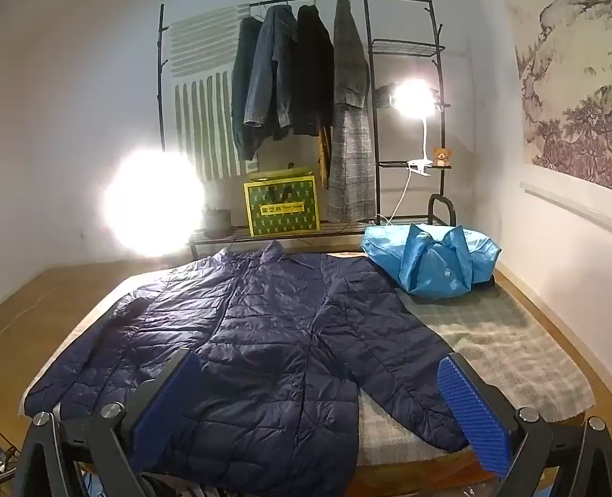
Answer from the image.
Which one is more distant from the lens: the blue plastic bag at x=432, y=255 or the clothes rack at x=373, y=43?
the clothes rack
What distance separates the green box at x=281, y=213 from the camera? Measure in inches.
50.7 inches
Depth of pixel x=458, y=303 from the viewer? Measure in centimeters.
58.1 centimeters
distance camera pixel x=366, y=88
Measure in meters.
0.969 meters
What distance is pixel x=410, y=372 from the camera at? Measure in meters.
0.392 meters
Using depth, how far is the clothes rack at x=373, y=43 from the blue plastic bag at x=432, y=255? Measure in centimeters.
105.5 centimeters
